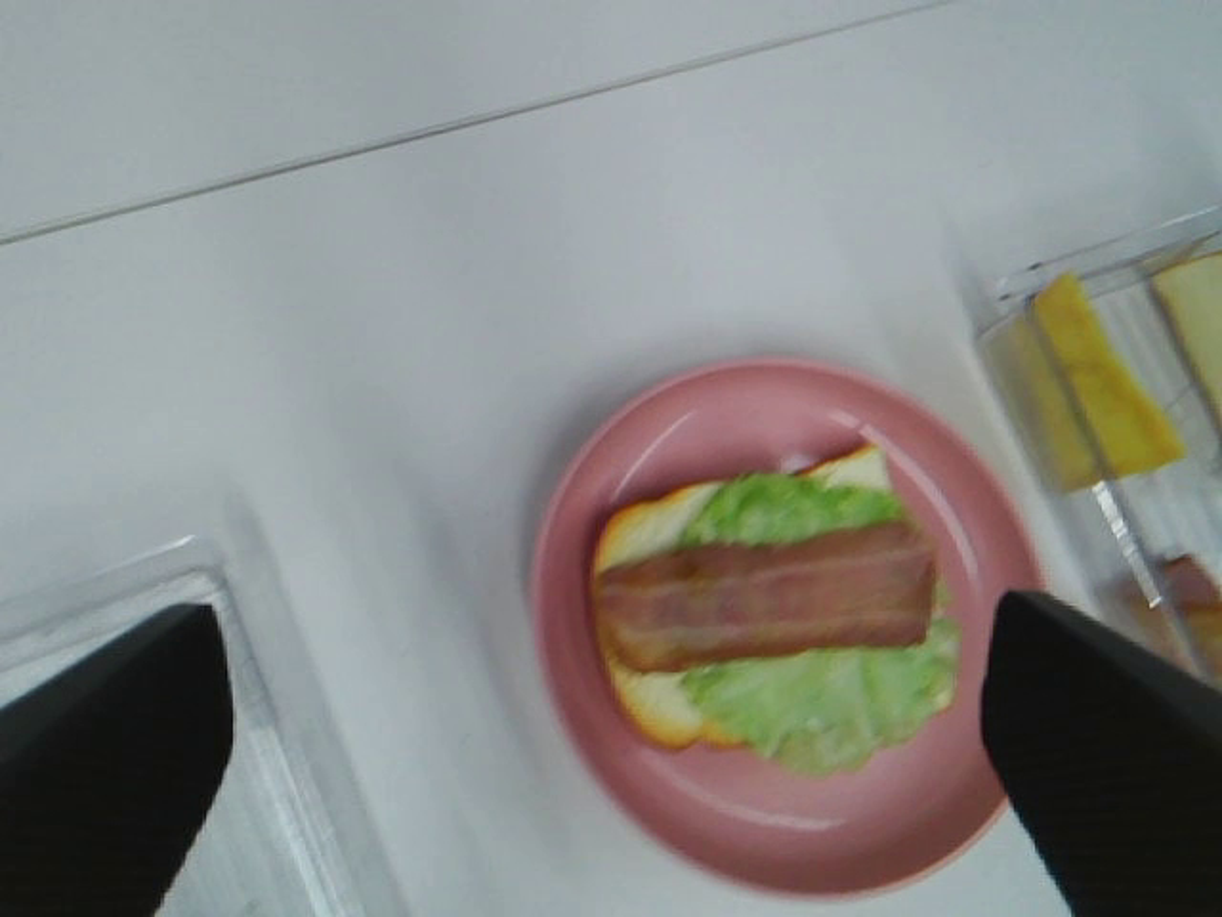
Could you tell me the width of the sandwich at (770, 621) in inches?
5.4 inches
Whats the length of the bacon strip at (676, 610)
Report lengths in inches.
5.3 inches
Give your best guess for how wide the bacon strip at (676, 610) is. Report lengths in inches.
1.6 inches
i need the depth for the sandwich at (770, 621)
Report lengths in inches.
14.2 inches
